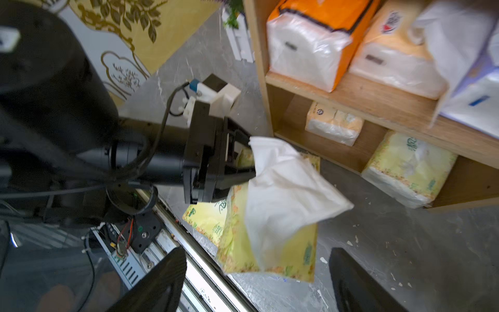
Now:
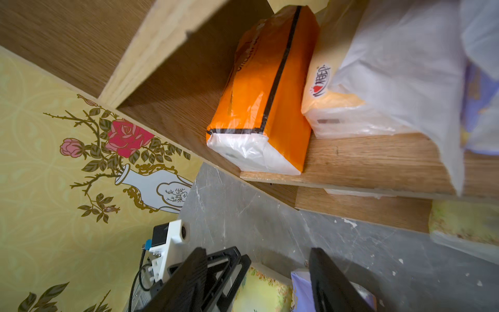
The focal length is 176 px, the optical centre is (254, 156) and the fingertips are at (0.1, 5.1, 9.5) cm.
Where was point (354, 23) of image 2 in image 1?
out of view
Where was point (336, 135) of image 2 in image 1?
[365, 75]
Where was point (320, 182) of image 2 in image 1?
[343, 104]
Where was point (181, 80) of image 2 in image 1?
out of view
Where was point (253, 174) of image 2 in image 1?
[282, 78]
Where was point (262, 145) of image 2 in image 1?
[339, 47]
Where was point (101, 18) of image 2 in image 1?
out of view
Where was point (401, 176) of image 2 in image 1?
[397, 115]
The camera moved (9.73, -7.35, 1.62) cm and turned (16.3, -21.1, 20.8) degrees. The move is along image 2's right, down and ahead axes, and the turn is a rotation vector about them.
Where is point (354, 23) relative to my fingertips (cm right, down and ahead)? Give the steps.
In image 1: out of view, so can't triangulate
Depth ≈ 14.3 cm
Right of the camera ≈ 8.1 cm
Down from the camera ≈ -10.2 cm
Offset = (right, down, depth) - fingertips = (8.1, -10.2, 14.3) - (0.1, 5.1, 9.5) = (8.0, -15.3, 4.8) cm
Between the fingers? no
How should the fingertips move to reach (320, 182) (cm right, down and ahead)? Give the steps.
In image 1: (343, 104)
Lens distortion: small
With the camera's turn undone = (343, 104) rotated by (-16.3, 21.1, -20.8) degrees = (411, 102)
Shift in x = 411 - 320 = 91 px
Pixels from centre = 411 - 254 = 157 px
Depth = (focal length * move right - pixels from centre * move ahead) / shift = (176 * 9.73 - 157 * 1.62) / 91 = (1712.48 - 254.34) / 91 = 1458.14 / 91 = 16.0 cm
Right of the camera ≈ 6.0 cm
Down from the camera ≈ 2.2 cm
Offset = (right, down, depth) - fingertips = (6.0, 2.2, 16.0) - (0.1, 5.1, 9.5) = (5.9, -2.9, 6.5) cm
Between the fingers? no
